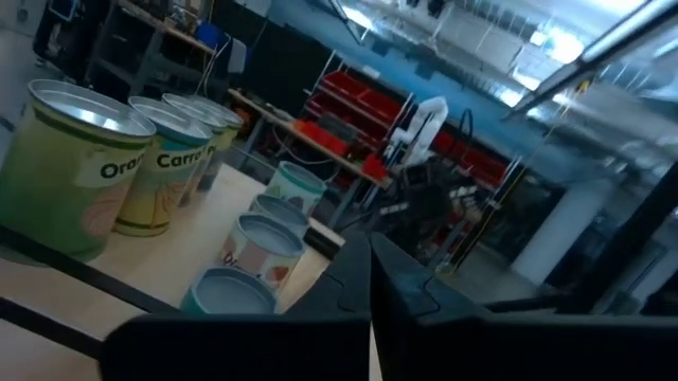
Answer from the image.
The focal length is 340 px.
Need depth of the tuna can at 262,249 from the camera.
Approx. 26.0cm
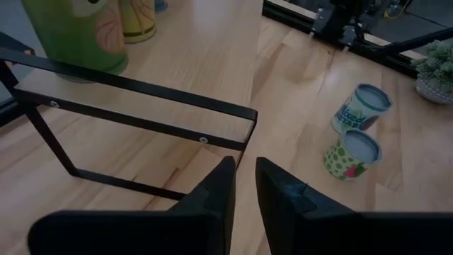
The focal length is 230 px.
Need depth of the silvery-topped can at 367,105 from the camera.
Approx. 37.9cm
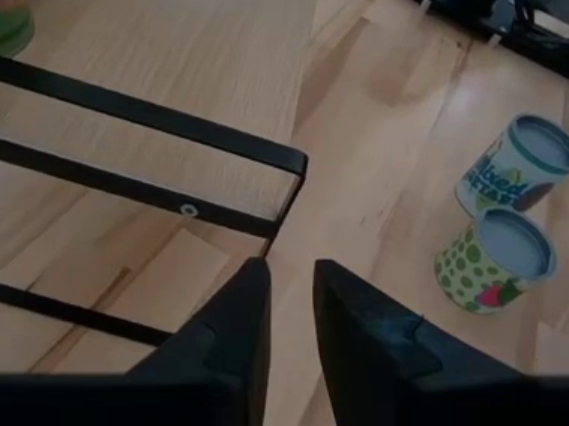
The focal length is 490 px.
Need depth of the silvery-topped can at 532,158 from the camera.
Approx. 38.5cm
